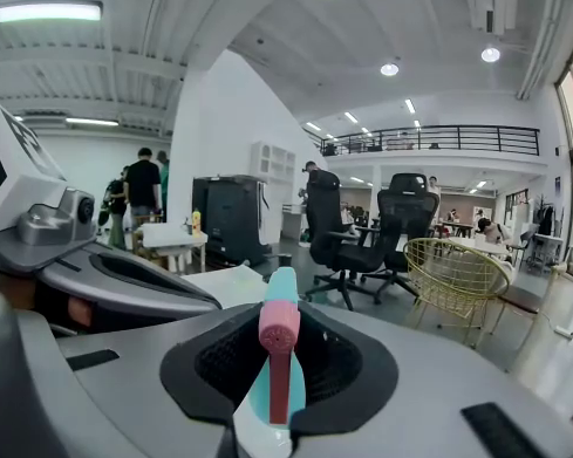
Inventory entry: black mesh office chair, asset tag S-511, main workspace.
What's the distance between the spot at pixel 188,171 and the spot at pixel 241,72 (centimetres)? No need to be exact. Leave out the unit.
235
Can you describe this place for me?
It's a bright, open workspace with white walls, a high ceiling and an upper level behind a dark railing. Office chairs and tables are spread around the floor, and several people are standing or sitting in the background. In the foreground are grey and black gripper parts with a pink and teal object between them.
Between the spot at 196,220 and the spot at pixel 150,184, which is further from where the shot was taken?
spot at pixel 150,184
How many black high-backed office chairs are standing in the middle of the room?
Two
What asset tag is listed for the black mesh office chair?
The asset tag listed for the chair is S-511.
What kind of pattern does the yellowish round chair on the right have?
An open wire grid
